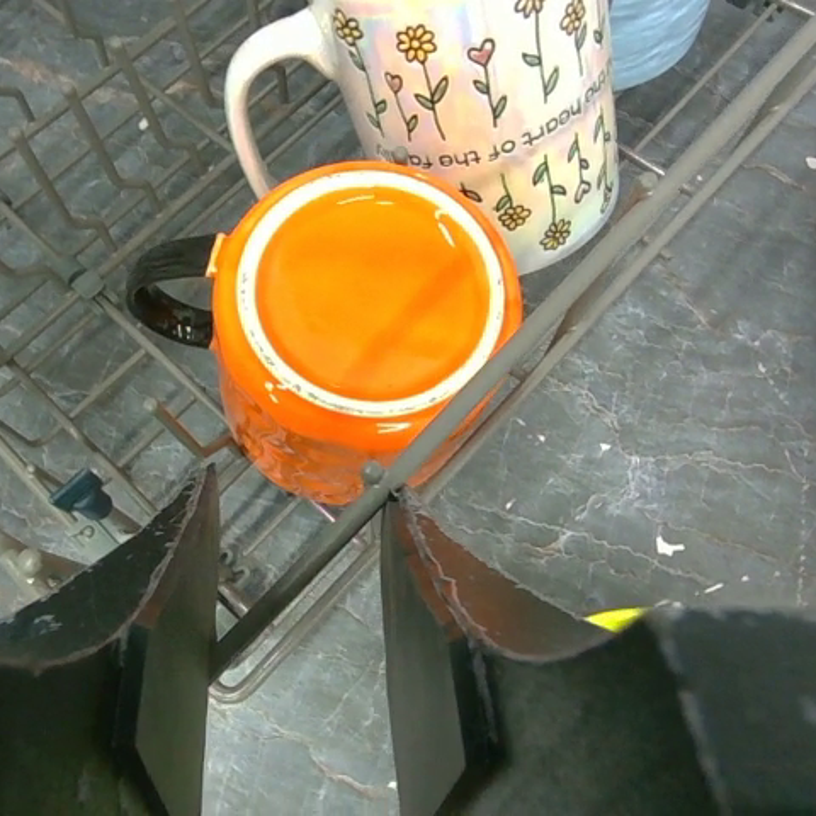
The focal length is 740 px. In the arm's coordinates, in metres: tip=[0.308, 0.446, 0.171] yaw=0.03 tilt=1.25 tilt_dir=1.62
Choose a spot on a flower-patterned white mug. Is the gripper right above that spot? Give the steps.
Flower-patterned white mug: at (475, 77)
Going straight down, the gripper lands at: (327, 587)
Gap right in the picture ~ 0.049 m
Gap up in the picture ~ 0.130 m
Picture right, in the arm's axes = (cos(yaw), sin(yaw)) = (cos(0.03), sin(0.03)) = (1.000, 0.030)
Picture up, in the arm's axes = (-sin(yaw), cos(yaw)) = (-0.030, 1.000)
Move = gap right * picture right + gap up * picture up = 0.049 * (1.000, 0.030) + 0.130 * (-0.030, 1.000) = (0.045, 0.131) m
New position = tip + move = (0.308, 0.446) + (0.045, 0.131) = (0.353, 0.577) m
Distance to move = sqrt(0.045**2 + 0.131**2) = 0.139 m
Lined up (within 0.02 m)? 0.139 >= 0.02, so no
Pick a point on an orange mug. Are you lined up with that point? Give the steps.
Orange mug: at (359, 271)
Going straight down, the gripper lands at: (327, 587)
Gap right in the picture ~ 0.013 m
Gap up in the picture ~ 0.067 m
Picture right, in the arm's axes = (cos(yaw), sin(yaw)) = (cos(0.03), sin(0.03)) = (1.000, 0.030)
Picture up, in the arm's axes = (-sin(yaw), cos(yaw)) = (-0.030, 1.000)
Move = gap right * picture right + gap up * picture up = 0.013 * (1.000, 0.030) + 0.067 * (-0.030, 1.000) = (0.011, 0.067) m
New position = tip + move = (0.308, 0.446) + (0.011, 0.067) = (0.319, 0.513) m
Distance to move = sqrt(0.011**2 + 0.067**2) = 0.068 m
Lined up (within 0.02 m)? 0.068 >= 0.02, so no
